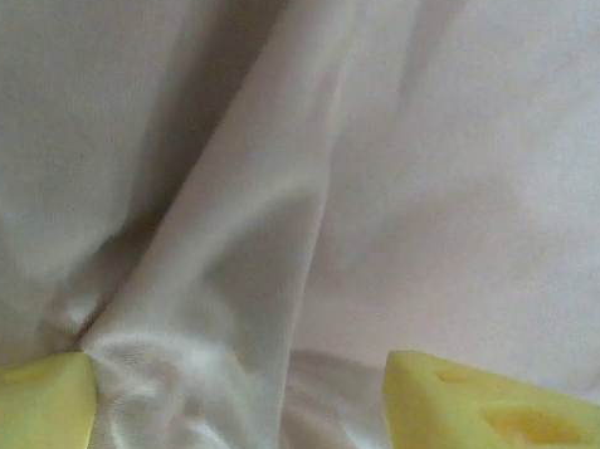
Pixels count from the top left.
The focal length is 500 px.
1. Please report the distance between the fingertips and the cloth at (238, 145).
4 cm.
